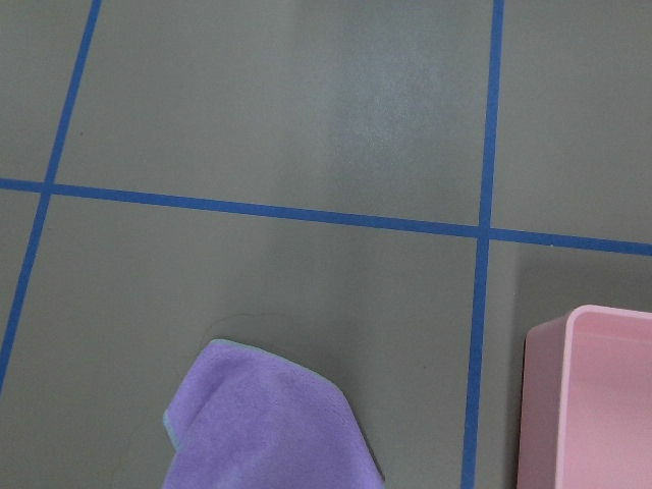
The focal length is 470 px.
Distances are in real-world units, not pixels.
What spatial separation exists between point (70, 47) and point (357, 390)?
430 mm

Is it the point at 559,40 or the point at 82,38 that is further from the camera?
the point at 82,38

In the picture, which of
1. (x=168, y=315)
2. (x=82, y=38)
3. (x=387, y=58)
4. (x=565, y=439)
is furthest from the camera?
(x=82, y=38)

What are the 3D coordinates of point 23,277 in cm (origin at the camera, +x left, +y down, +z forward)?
(27.3, 3.1, 42.3)

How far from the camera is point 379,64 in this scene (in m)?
0.439

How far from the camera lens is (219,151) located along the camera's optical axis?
433 mm

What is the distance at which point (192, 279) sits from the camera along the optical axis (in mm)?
411

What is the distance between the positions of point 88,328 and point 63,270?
0.059 metres

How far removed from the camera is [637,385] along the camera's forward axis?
365 millimetres

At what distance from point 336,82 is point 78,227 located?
0.891 ft

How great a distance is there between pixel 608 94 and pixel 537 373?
0.852 feet

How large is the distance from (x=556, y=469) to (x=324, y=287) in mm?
209

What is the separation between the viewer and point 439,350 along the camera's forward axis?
384 mm

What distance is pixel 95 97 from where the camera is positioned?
0.454 metres

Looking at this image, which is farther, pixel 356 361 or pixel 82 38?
pixel 82 38

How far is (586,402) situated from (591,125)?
0.234 meters

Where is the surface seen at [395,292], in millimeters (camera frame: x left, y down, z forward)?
(-58, 42, 396)

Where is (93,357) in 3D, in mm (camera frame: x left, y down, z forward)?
(201, 98, 404)

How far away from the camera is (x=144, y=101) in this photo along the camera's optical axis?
450 millimetres

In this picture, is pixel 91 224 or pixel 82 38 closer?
pixel 91 224

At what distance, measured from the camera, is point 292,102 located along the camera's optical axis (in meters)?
0.438

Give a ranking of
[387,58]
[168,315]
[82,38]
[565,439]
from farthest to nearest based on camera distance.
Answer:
[82,38] > [387,58] > [168,315] > [565,439]

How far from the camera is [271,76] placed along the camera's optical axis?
0.445 m
